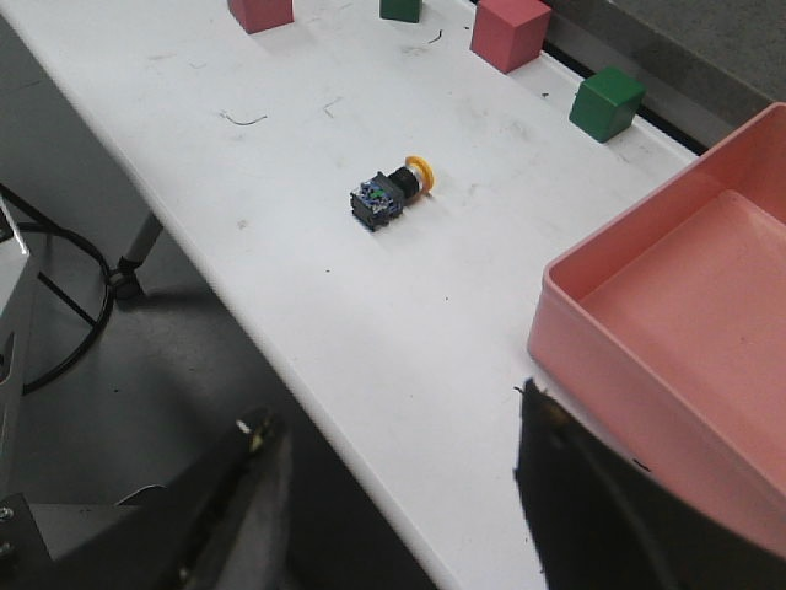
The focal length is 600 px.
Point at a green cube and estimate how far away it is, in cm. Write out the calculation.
Pixel: (609, 97)
Opposite edges: (580, 88), (631, 119)
Span in the image = √((631 − 580)² + (119 − 88)²) = 60 px
True span ≈ 6.4 cm
Depth = focal length × true span / span in the image = 600 × 6.4 / 60 = 64.0 cm
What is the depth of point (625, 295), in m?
0.518
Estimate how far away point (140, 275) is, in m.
1.375
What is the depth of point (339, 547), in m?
1.070
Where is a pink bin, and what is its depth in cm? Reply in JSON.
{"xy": [658, 328], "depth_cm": 50.1}
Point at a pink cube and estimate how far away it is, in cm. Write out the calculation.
Pixel: (509, 33)
Opposite edges: (474, 28), (543, 40)
Span in the image = √((543 − 474)² + (40 − 28)²) = 70 px
True span ≈ 7.9 cm
Depth = focal length × true span / span in the image = 600 × 7.9 / 70 = 67.7 cm
